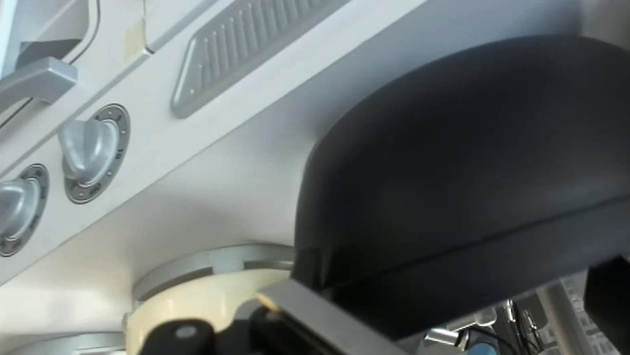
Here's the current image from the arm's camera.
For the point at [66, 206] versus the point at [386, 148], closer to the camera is the point at [386, 148].
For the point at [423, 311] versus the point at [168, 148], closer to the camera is the point at [423, 311].
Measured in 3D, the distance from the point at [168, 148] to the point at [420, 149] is thirteen centimetres.
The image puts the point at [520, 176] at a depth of twelve centimetres.
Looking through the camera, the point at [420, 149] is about fourteen centimetres away.
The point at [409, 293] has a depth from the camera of thirteen centimetres.
